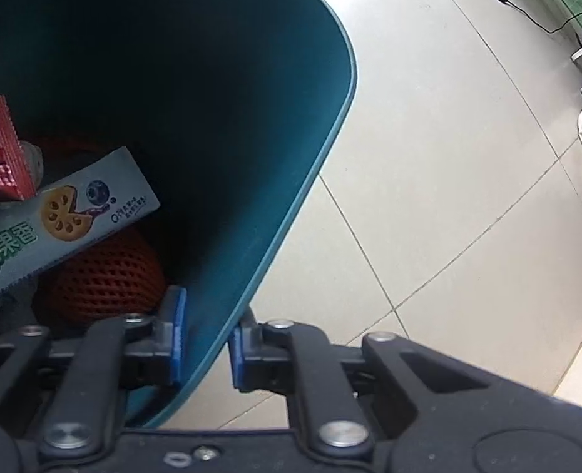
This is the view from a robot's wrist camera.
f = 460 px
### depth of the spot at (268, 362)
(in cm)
About 9.2 centimeters

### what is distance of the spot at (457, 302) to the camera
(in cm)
About 51.3 centimeters

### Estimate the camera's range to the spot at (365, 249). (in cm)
About 48.1 centimeters

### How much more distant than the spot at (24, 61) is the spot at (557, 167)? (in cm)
About 51.3 centimeters

